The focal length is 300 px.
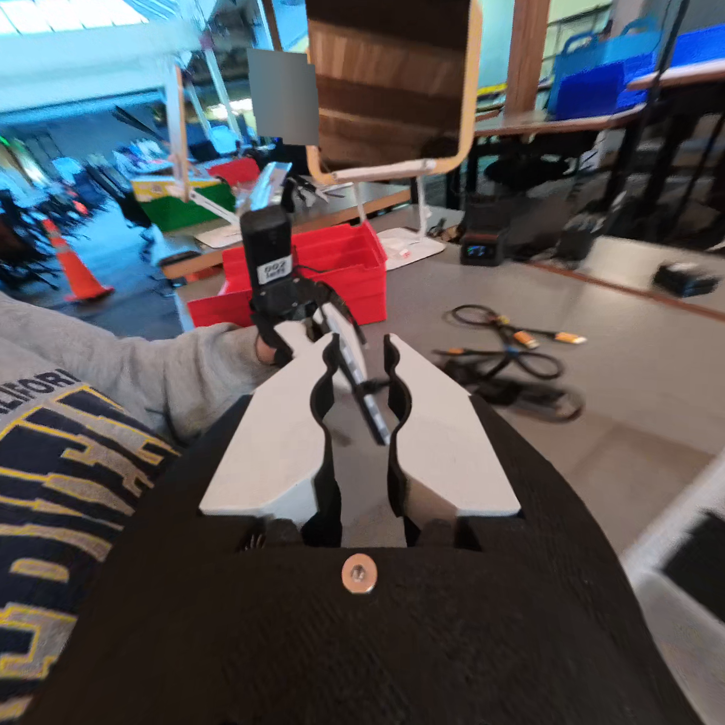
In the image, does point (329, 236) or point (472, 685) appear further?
point (329, 236)

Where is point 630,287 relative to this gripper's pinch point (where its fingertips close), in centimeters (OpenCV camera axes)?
(39.3, -9.7, 29.3)

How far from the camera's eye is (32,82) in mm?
4241

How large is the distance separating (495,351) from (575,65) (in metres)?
2.175

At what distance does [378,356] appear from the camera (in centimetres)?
42.0

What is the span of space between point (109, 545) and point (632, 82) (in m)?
1.992

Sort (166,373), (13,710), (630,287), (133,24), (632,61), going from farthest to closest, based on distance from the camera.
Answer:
(133,24) → (632,61) → (630,287) → (166,373) → (13,710)

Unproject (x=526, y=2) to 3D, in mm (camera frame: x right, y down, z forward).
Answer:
(1096, -2413, 2036)

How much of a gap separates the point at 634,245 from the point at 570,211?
12.3 centimetres

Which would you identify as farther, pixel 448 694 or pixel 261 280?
pixel 261 280

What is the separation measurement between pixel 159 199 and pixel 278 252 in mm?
975

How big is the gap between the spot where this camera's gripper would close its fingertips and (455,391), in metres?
0.068

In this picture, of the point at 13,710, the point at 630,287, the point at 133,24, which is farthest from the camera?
the point at 133,24

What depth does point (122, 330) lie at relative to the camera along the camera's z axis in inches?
89.78

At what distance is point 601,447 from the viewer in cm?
27.2

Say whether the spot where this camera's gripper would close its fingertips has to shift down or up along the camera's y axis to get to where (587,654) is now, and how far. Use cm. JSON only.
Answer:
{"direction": "down", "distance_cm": 5.4}

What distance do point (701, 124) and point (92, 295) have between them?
5.208 metres

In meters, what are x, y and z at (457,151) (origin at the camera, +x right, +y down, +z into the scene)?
(0.169, -0.374, 0.540)

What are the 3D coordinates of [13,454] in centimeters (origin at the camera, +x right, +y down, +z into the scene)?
(-23.6, 6.2, 20.6)

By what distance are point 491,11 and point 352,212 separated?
445.8 centimetres

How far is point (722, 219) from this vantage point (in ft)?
5.222

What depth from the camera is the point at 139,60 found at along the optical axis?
15.158ft

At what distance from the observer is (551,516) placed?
0.062 metres

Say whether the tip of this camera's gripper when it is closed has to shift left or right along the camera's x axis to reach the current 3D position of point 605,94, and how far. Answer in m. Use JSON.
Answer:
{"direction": "right", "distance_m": 1.083}

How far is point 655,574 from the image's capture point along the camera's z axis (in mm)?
200

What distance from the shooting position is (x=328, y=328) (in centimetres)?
30.0
